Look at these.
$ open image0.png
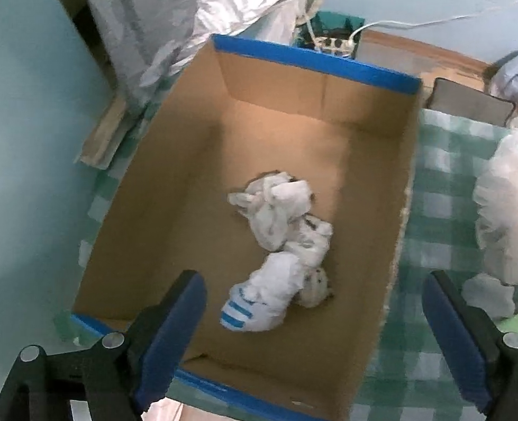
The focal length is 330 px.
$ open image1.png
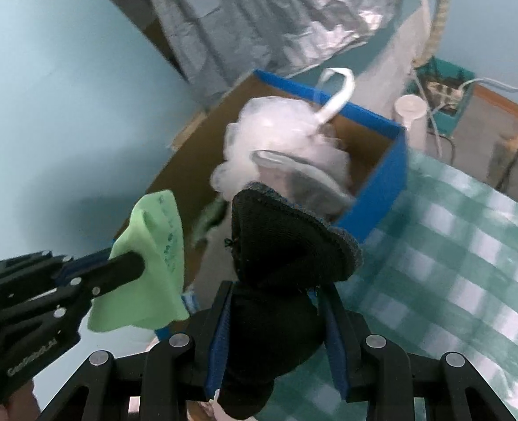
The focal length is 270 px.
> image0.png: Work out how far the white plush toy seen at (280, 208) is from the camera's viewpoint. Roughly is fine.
About 0.30m.
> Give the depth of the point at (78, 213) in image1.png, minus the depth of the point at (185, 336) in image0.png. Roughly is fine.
0.31m.
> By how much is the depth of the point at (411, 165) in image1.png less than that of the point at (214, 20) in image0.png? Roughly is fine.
0.16m.
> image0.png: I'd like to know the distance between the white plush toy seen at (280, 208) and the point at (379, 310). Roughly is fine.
About 0.14m.
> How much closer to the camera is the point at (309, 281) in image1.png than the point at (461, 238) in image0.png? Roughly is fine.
0.21m.
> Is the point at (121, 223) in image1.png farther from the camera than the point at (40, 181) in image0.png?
Yes.
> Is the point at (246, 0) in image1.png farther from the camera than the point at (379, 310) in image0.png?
Yes.
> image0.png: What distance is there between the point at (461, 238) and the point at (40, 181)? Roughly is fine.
About 0.48m.
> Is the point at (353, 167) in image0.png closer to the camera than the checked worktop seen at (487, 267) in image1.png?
No.
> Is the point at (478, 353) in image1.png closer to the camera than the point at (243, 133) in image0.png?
Yes.
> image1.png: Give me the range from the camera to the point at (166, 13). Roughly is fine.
About 0.31m.
